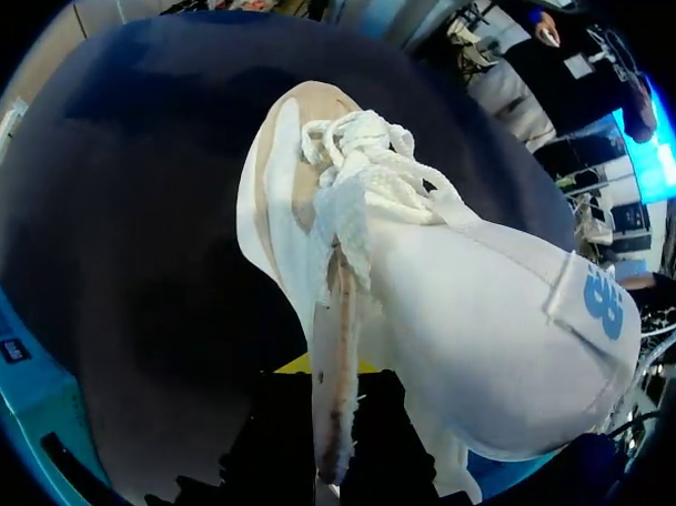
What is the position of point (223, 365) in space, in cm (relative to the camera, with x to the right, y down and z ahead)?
(-10.6, 10.5, 18.2)

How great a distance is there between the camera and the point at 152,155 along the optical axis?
18.0 cm

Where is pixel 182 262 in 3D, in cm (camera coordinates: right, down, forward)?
(-14.4, 0.8, 18.3)

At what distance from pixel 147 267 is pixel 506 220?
0.493m

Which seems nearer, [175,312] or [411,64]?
[175,312]

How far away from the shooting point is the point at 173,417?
156 millimetres

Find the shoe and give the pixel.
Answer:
(476, 320)

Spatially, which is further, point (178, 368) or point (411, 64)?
point (411, 64)

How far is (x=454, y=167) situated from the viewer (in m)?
0.289

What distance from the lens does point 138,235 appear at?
17.1cm

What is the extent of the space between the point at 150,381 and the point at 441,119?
1.672ft

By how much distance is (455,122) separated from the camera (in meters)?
0.307

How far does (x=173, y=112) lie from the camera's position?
189 mm

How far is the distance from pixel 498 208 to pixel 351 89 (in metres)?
0.287

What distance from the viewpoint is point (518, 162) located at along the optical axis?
0.365 m

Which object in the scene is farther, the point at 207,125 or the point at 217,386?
the point at 207,125

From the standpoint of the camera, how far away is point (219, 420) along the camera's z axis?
171 millimetres

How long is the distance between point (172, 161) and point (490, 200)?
1.403 ft
